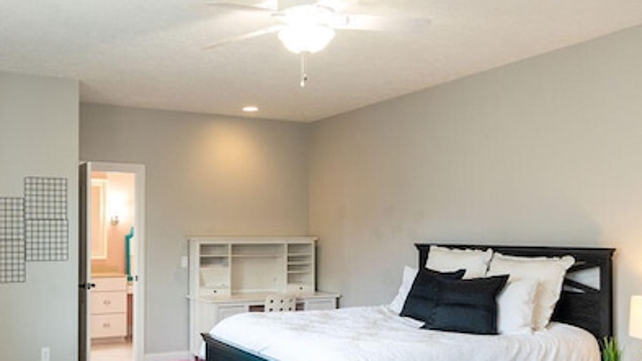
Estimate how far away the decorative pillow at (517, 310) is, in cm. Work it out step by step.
Edges: (518, 279), (518, 334)
True span ≈ 35.8 cm
Span in the image = 334 - 279 = 55 px
Focal length ≈ 620 px
Depth = focal length · true span / span in the image = 620 · 35.8 / 55 = 403.6 cm
